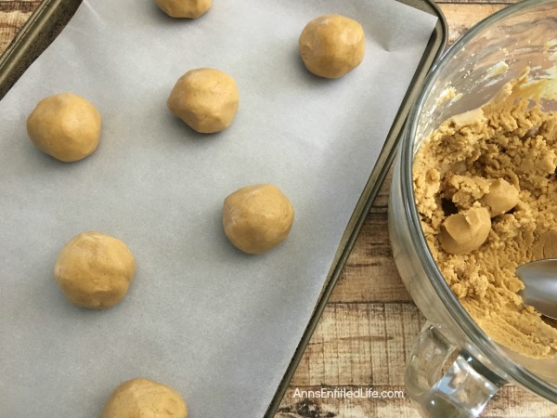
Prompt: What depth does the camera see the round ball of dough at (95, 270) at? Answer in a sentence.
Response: The round ball of dough at (95, 270) sits about 40.4 centimeters away.

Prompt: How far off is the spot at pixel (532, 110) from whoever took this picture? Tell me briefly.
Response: Approximately 42.1 centimeters.

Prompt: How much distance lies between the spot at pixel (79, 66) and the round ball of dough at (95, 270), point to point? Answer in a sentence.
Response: I'd say 11.0 centimeters.

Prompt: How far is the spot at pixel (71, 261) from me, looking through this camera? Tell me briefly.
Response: Somewhere near 40.4 centimeters.

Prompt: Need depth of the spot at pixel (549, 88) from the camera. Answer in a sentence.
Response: It's roughly 42.2 centimeters from the lens.

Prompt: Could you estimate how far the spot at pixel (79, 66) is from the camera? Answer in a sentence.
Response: The depth is 44.7 centimeters.

